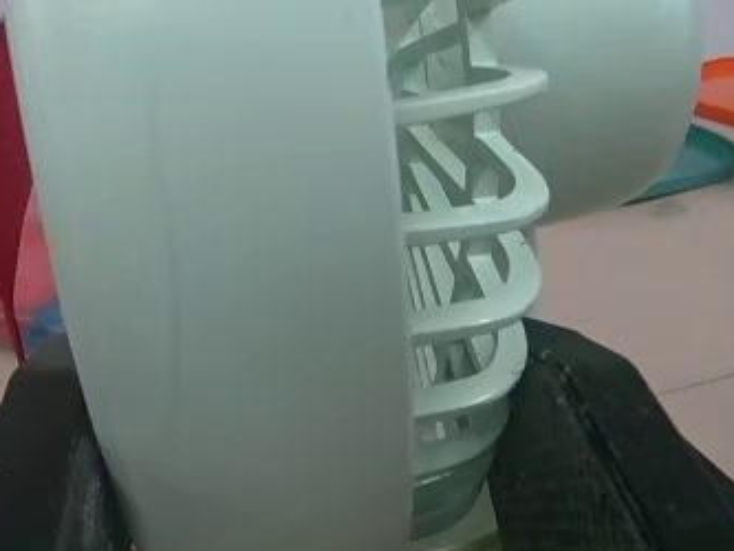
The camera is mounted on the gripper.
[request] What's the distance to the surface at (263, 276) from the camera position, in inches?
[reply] 2.4 inches.
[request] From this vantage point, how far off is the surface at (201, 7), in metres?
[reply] The depth is 0.059 metres.
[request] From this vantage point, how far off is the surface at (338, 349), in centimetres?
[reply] Depth: 6.5 centimetres.
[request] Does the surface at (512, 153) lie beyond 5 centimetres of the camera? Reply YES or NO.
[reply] YES.
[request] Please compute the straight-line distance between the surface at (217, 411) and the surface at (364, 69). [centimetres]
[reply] It comes to 2.7 centimetres.
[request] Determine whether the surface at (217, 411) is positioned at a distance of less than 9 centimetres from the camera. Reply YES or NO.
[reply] YES.
